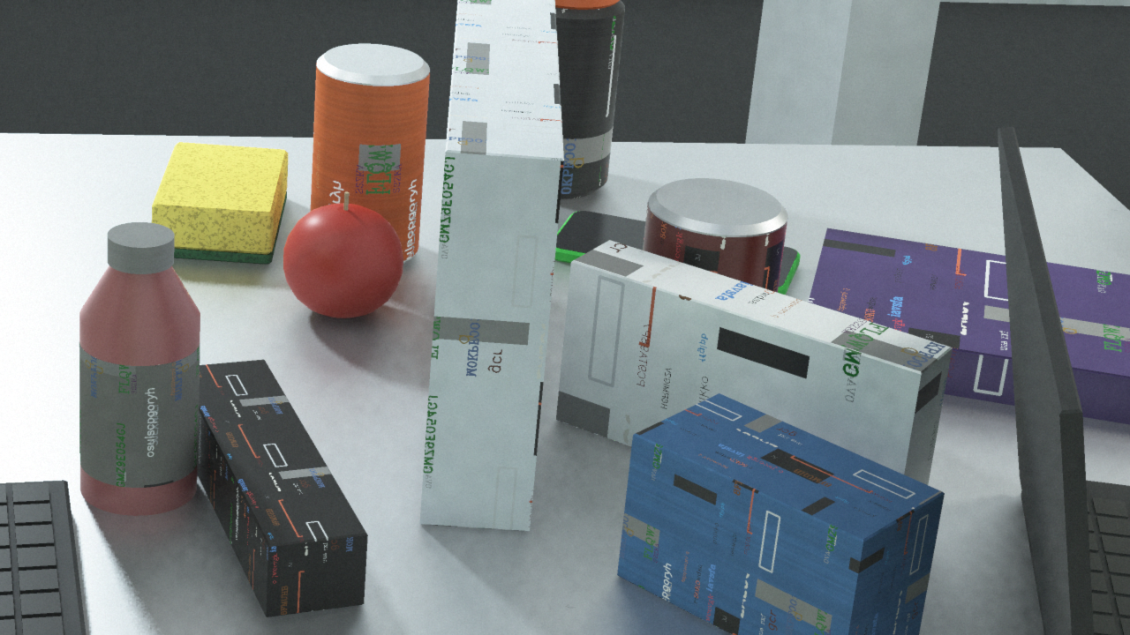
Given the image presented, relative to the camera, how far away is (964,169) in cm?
156.8

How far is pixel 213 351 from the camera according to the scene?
1199mm

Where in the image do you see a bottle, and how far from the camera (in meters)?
(139, 378), 1.005 meters

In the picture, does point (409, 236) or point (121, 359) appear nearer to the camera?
point (121, 359)

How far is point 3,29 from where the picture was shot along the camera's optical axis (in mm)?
4279

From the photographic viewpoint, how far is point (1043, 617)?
1014 millimetres

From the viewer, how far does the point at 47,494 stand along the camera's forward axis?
1011 millimetres

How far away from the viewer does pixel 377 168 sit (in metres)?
1.284

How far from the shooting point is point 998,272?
132.4cm

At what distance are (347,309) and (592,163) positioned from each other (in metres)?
0.271

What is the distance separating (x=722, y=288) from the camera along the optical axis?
1.106m

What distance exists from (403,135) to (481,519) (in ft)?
1.029

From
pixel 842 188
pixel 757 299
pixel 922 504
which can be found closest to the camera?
pixel 922 504

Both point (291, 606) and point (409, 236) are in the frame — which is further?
point (409, 236)

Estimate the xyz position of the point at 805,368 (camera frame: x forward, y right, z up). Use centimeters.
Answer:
(106.9, 11.6, -2.4)

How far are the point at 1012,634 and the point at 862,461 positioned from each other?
109mm

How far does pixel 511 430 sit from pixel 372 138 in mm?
305

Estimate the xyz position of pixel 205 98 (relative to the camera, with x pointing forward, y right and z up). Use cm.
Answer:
(402.3, -65.3, 39.8)
